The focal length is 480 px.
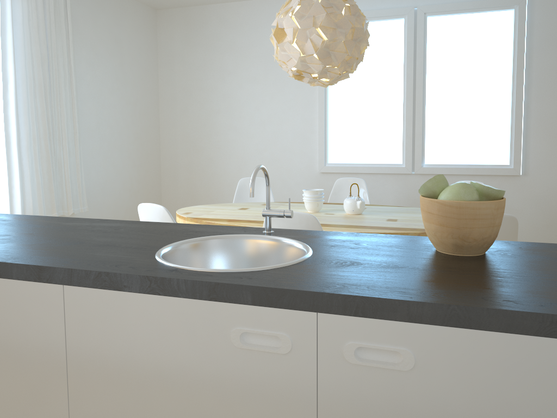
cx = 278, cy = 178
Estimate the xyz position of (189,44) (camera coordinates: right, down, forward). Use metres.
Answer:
(-0.99, -1.48, 5.34)

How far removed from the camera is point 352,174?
4.89 meters

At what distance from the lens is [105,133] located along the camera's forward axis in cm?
464

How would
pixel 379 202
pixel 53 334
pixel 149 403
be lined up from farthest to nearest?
pixel 379 202
pixel 53 334
pixel 149 403

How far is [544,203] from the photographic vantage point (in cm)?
436

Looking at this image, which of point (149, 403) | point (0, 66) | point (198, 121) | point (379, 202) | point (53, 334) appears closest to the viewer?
point (149, 403)

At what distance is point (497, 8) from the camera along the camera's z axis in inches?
170

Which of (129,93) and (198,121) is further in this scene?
(198,121)

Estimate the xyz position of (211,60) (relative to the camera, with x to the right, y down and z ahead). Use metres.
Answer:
(-0.74, -1.29, 5.27)

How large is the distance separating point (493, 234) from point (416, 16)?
12.8ft

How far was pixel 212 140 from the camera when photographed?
535 cm

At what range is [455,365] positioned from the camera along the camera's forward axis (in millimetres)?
849

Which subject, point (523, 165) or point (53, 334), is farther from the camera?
point (523, 165)

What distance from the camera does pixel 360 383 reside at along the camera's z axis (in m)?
0.91

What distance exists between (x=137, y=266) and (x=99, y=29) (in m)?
4.02

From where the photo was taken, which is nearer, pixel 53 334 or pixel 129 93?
pixel 53 334

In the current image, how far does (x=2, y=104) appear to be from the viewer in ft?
12.0

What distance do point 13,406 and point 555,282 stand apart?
1.28 metres

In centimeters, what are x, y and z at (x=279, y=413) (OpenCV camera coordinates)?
(0, 47, 96)

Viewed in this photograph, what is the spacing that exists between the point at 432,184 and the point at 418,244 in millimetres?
195

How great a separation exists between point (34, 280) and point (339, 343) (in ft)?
2.39

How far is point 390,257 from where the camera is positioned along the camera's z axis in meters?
1.18

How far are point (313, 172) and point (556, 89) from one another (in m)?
2.34
